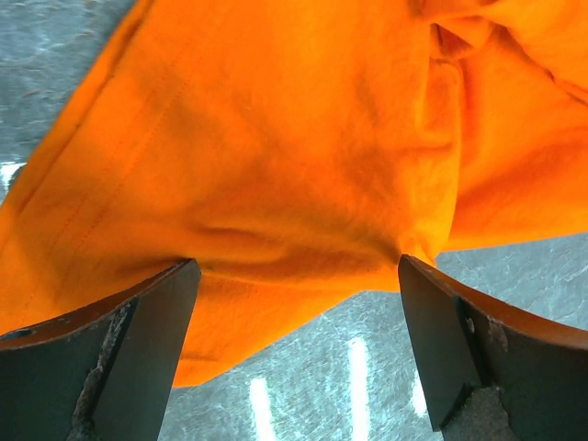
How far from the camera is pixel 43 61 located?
11.5 cm

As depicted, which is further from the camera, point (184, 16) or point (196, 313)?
point (196, 313)

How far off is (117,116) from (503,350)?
0.442 ft

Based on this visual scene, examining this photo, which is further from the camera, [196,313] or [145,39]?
[196,313]

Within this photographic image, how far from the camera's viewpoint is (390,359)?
0.224 meters

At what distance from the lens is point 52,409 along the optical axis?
6.5cm

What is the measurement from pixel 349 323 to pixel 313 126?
111 mm

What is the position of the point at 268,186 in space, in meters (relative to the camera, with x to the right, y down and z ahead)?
(-0.013, -0.015, 0.150)

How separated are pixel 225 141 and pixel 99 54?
51 mm

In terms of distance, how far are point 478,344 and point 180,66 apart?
0.129 metres

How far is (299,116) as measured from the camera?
14.9cm

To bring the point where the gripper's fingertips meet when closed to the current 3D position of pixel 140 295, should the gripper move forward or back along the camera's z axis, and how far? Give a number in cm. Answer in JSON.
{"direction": "back", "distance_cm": 4.8}

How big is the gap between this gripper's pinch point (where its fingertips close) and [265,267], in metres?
0.015

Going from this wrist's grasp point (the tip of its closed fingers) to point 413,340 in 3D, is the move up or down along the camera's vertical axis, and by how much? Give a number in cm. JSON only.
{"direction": "down", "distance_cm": 2.5}

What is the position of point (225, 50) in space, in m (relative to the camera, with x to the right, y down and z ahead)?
(-0.027, -0.064, 0.133)

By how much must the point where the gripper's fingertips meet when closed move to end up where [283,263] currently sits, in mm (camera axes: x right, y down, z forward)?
(-5, -1, 8)

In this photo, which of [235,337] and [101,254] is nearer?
[101,254]

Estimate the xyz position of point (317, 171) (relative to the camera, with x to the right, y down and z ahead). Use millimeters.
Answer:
(8, -22, 156)

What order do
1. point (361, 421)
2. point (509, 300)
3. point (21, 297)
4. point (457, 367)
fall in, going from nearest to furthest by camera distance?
point (457, 367) < point (21, 297) < point (361, 421) < point (509, 300)

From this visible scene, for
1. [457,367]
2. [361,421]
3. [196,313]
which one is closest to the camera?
[457,367]

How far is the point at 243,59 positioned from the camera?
136 mm

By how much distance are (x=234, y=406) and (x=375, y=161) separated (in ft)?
0.451

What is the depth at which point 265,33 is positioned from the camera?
136 millimetres

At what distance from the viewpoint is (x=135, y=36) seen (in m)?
0.122

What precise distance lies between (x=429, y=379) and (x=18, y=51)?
16.7cm

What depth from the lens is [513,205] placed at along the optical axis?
0.183 meters

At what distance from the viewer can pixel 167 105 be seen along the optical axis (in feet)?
0.432
